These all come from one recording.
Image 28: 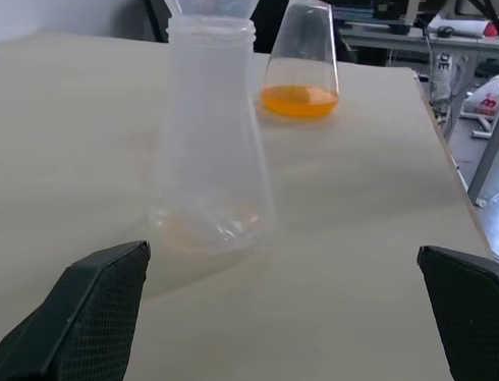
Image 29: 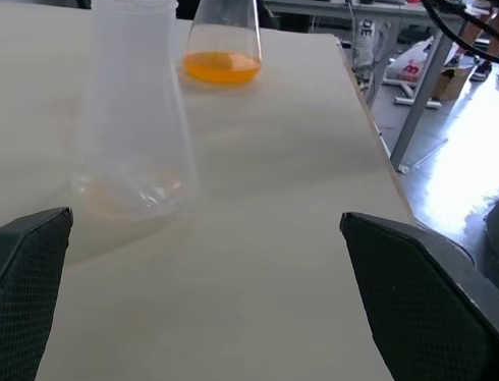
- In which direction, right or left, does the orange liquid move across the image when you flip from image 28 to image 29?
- left
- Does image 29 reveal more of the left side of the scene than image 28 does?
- no
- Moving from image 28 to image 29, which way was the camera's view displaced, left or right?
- right
